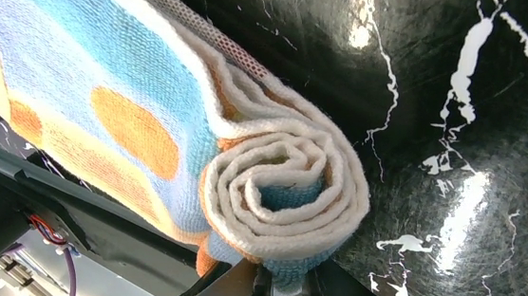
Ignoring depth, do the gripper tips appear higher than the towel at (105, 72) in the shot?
no
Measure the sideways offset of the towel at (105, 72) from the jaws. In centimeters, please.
left: 6.4 cm
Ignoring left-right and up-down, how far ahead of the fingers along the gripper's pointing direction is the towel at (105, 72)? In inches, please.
1.4 in
